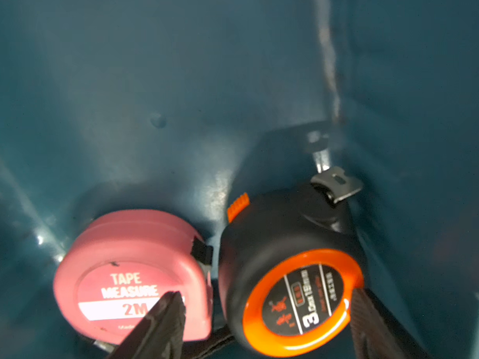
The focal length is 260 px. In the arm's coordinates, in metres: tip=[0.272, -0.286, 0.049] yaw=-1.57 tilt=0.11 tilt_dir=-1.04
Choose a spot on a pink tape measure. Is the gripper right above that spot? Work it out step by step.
Pink tape measure: at (131, 259)
Going straight down, the gripper lands at: (257, 300)
Offset right in the image ≈ -0.046 m
Offset up in the image ≈ 0.011 m
Image right, in the arm's axes = (cos(yaw), sin(yaw)) = (cos(-1.57), sin(-1.57)) = (0.001, -1.000)
Image up, in the arm's axes = (-sin(yaw), cos(yaw)) = (1.000, 0.001)
Move = offset right × image right + offset up × image up = -0.046 × (0.001, -1.000) + 0.011 × (1.000, 0.001) = (0.011, 0.046) m
New position = tip + move = (0.272, -0.286) + (0.011, 0.046) = (0.283, -0.240) m
Distance to move = √(0.011² + 0.046²) = 0.047 m
Lined up (within 0.02 m)? 0.047 ≥ 0.02, so no
